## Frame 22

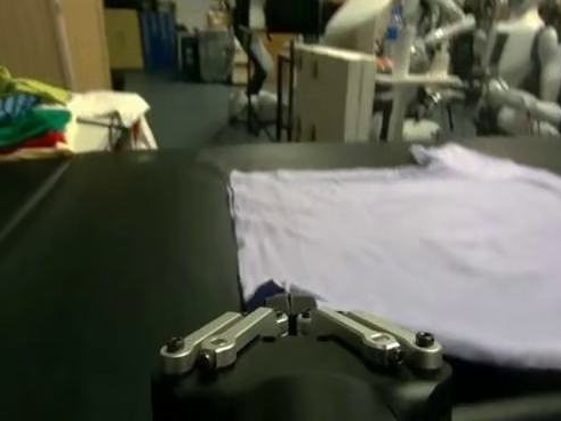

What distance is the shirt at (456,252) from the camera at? 412 mm
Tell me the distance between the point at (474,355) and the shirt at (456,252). 161 mm
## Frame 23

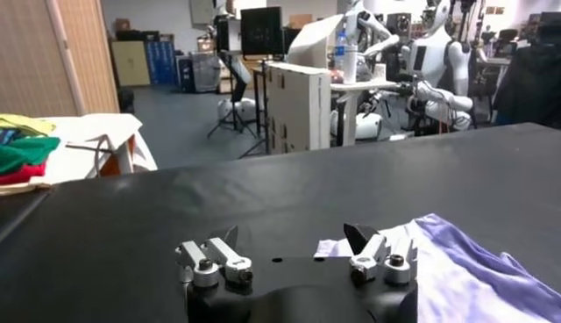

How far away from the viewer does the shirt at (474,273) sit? 284 mm
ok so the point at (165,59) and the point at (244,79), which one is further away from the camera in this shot The point at (165,59)
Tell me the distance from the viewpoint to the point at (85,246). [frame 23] 363 mm
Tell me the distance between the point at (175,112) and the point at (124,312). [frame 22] 4206 mm
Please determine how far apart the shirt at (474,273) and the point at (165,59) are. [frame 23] 7802 mm
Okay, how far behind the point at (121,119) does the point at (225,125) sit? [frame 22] 2928 mm
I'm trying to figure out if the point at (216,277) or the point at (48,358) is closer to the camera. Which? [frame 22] The point at (48,358)
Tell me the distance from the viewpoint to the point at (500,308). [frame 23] 249 mm
